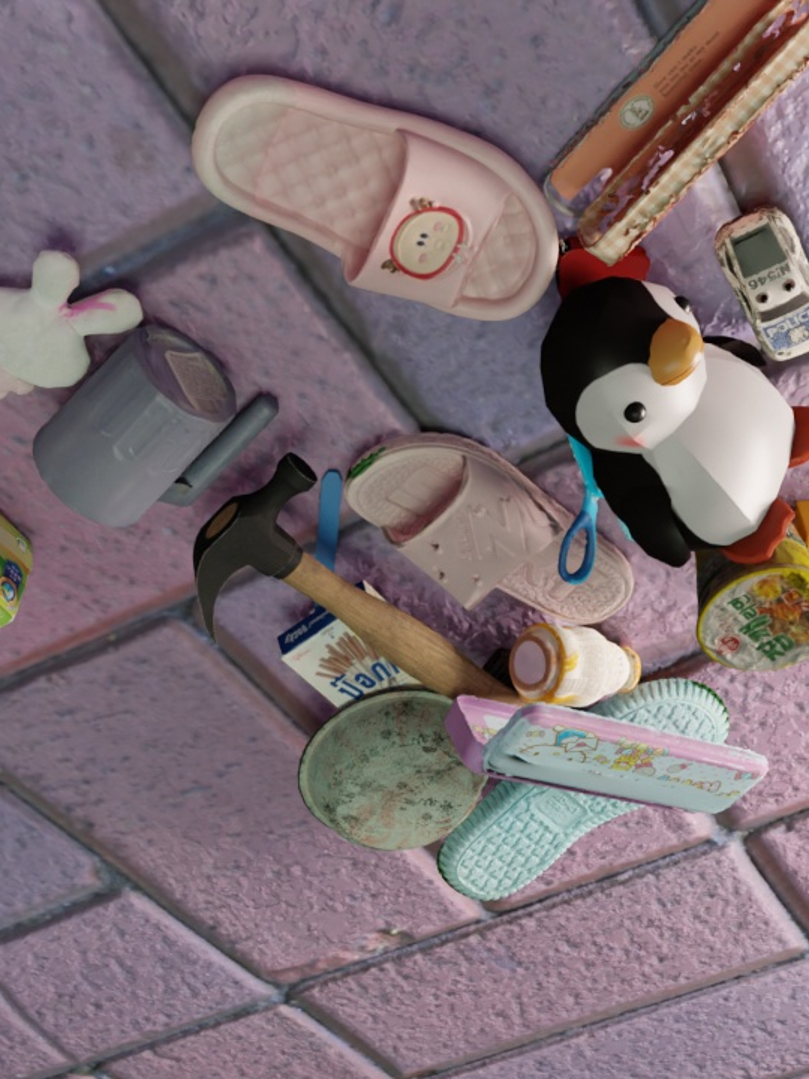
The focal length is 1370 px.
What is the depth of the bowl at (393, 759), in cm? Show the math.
Edges: (297, 778), (488, 778)
True size ≈ 14.9 cm
Apparent size = 488 − 297 = 191 px
Distance from the camera = focal length × true size ÷ apparent size = 1370 × 14.9 ÷ 191 = 106.9 cm
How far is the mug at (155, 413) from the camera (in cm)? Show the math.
Edges: (217, 360), (71, 510)
True size ≈ 13.3 cm
Apparent size = √((217 − 71)² + (510 − 360)²) = 209 px
Distance from the camera = focal length × true size ÷ apparent size = 1370 × 13.3 ÷ 209 = 87.2 cm
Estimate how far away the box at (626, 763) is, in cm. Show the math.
Edges: (445, 720), (762, 777)
True size ≈ 23.5 cm
Apparent size = √((762 − 445)² + (777 − 720)²) = 322 px
Distance from the camera = focal length × true size ÷ apparent size = 1370 × 23.5 ÷ 322 = 100.0 cm
